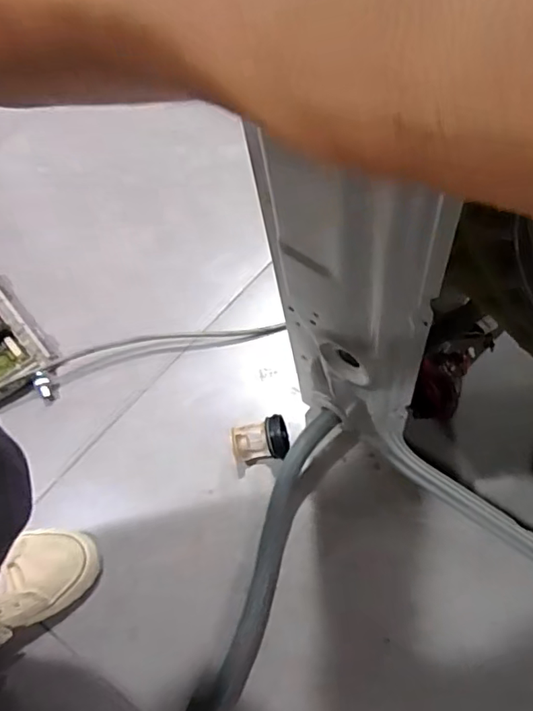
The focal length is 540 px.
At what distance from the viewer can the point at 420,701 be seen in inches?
20.37

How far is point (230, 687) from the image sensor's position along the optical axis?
0.547 m

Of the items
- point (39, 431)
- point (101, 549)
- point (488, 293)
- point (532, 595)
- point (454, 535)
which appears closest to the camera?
point (488, 293)

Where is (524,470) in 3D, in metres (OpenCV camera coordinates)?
(0.327, 0.148, 0.615)

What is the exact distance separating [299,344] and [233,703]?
1.262ft

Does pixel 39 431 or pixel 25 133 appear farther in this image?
pixel 25 133

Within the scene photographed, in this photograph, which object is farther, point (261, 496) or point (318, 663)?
point (261, 496)

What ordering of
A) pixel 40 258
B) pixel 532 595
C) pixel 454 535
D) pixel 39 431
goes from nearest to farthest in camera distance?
pixel 532 595, pixel 454 535, pixel 39 431, pixel 40 258

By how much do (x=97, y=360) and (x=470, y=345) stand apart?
0.497m

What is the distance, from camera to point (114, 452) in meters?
0.716

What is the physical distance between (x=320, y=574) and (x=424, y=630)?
13.5 centimetres

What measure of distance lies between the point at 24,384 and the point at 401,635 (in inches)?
22.00

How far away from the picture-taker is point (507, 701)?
0.489 meters

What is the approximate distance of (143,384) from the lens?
75.8 centimetres

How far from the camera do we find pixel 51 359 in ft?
2.525

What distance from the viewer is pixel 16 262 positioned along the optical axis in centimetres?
88.5

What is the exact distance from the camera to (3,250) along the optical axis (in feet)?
2.950

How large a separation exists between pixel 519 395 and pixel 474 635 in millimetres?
310

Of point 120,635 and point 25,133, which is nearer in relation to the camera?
point 120,635

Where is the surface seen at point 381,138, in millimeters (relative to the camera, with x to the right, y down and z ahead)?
(24, -41, 110)

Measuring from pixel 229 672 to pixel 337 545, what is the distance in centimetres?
17.9

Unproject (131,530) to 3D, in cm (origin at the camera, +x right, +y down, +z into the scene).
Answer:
(-15.1, 21.5, 65.5)

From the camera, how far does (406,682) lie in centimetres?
53.1
